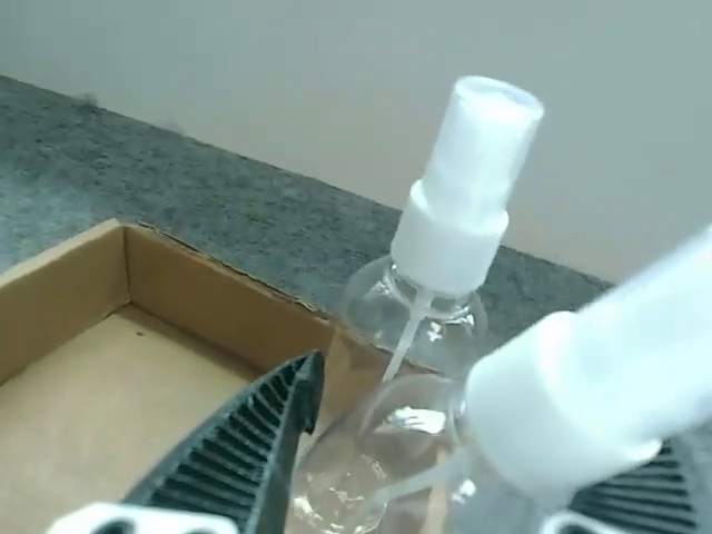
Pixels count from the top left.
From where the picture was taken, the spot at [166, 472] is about 8.1 cm away.
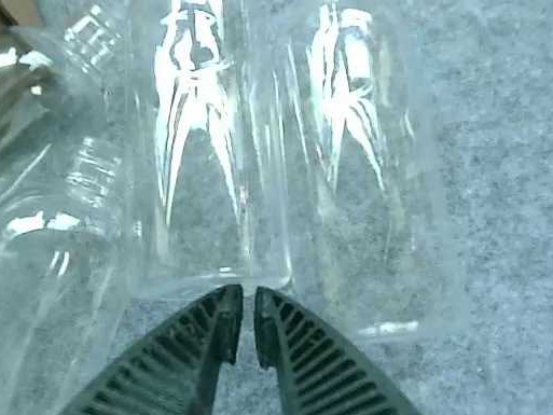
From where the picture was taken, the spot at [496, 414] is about 13.1 cm away.
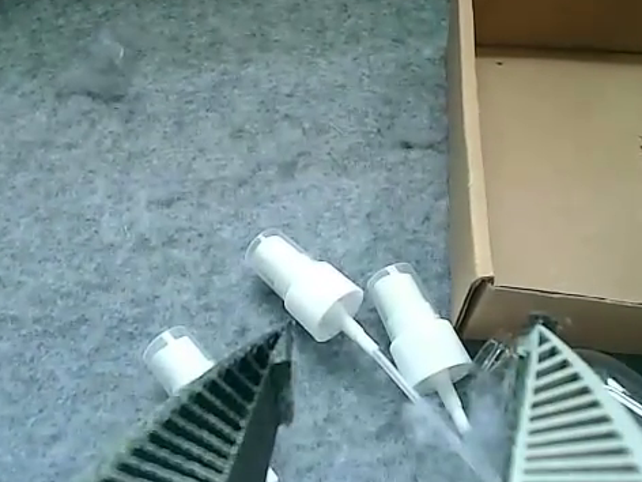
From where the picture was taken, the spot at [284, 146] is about 26.1 cm away.
